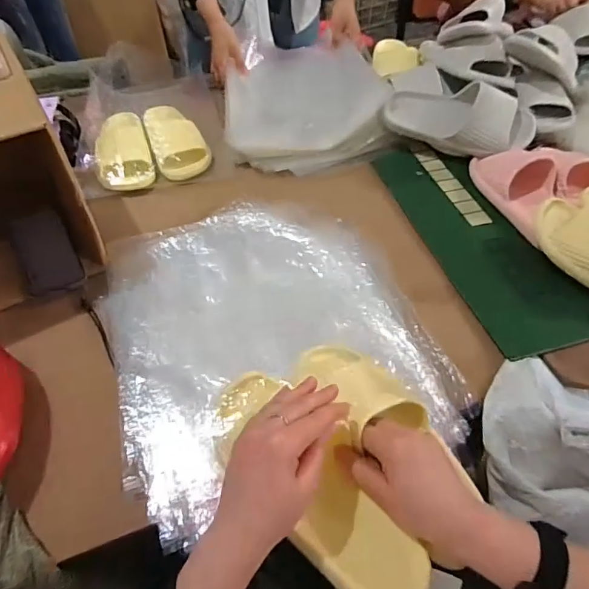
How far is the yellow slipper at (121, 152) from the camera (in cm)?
82.4
